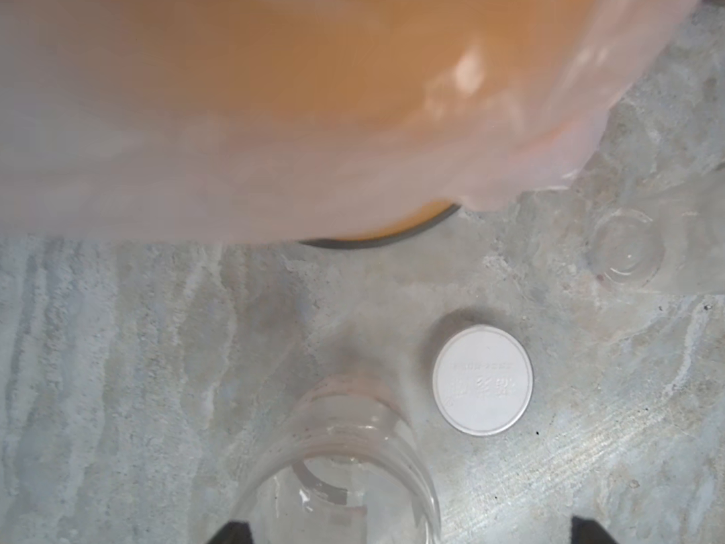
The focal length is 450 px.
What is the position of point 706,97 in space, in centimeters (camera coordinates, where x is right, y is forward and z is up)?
(23.5, 28.3, 11.2)

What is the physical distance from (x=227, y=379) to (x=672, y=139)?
324 mm

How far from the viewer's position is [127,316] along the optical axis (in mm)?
289

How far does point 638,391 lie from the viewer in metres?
0.278

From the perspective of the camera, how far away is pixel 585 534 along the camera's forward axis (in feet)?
0.267

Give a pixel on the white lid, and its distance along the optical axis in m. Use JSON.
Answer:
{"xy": [482, 379], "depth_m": 0.267}

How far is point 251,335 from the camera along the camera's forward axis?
0.287 m

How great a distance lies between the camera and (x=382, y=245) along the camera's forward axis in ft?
0.938

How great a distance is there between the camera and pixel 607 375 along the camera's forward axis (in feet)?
0.914

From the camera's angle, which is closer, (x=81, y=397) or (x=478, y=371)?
(x=478, y=371)

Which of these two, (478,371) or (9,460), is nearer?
(478,371)

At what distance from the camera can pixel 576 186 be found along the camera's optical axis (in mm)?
283

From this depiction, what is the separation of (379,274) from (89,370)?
18.1 centimetres

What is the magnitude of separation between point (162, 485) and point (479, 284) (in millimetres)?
226

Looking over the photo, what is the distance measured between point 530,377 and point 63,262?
0.289 m

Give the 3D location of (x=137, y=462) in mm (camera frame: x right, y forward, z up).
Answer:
(-132, 286, -108)

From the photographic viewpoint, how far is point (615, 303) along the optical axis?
280 mm

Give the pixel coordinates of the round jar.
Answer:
(342, 542)
